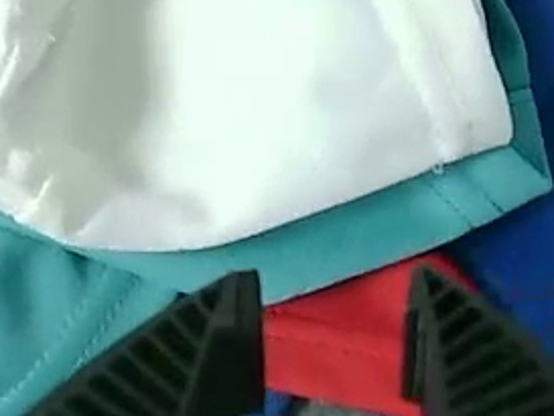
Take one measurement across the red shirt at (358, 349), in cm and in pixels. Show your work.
Physical span ≈ 2.9 cm
Edge pixels: (345, 406), (377, 269)
Span in the image = sqrt((377 - 345)^2 + (406 - 269)^2) = 141 px
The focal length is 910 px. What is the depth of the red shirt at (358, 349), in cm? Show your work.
Distance = focal length * physical span / span in the image = 910 * 2.9 / 141 = 18.7 cm
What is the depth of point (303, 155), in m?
0.178
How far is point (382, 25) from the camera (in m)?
0.185
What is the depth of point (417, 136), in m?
0.181
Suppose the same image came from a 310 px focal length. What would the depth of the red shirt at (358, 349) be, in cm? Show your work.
Distance = focal length * physical span / span in the image = 310 * 2.9 / 141 = 6.4 cm
